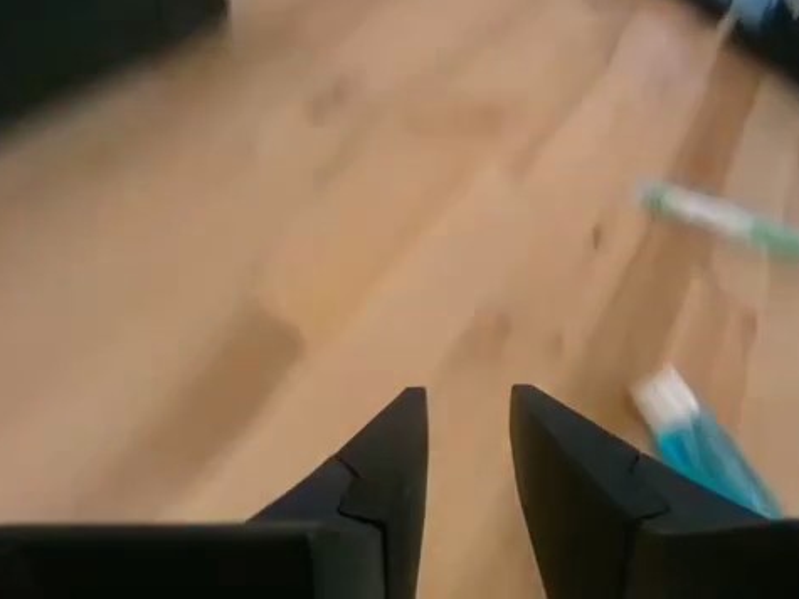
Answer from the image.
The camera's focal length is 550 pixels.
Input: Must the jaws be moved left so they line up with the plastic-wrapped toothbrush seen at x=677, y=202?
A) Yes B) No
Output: B)
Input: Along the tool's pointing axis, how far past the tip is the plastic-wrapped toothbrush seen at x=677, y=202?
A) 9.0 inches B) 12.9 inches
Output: A)
